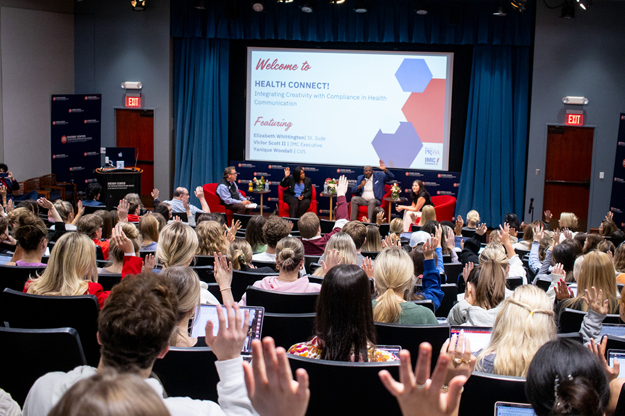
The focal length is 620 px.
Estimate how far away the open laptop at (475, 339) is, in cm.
268.2
